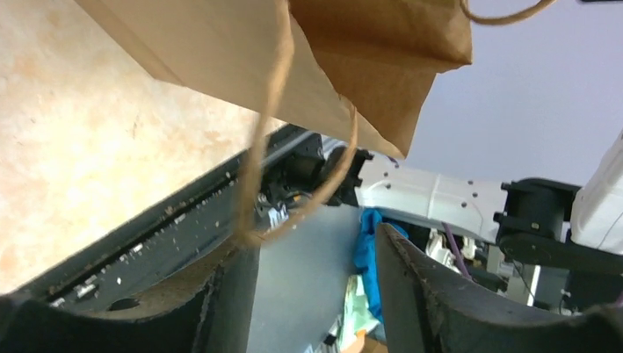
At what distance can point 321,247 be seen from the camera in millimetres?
800

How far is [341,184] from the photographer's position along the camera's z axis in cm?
55.3

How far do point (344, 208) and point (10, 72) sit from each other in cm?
65.6

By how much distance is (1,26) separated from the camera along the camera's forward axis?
11.80 inches

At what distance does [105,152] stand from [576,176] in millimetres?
797

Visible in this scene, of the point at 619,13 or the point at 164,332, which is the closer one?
the point at 164,332

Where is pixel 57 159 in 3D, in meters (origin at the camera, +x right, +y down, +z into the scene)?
(-0.235, -0.016, 0.351)

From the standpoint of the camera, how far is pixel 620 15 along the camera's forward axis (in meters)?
0.572

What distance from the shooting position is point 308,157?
627mm

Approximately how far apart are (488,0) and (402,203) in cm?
41.8

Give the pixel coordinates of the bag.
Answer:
[351, 39]

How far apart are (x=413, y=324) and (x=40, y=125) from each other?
37.1 centimetres

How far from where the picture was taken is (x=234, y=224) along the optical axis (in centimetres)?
56.4

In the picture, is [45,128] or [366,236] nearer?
[45,128]

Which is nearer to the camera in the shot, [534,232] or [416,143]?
[534,232]

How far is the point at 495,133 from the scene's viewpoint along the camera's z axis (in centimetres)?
76.3

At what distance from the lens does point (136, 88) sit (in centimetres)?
40.3

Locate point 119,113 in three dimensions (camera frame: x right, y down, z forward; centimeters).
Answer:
(-19.8, -6.5, 39.3)
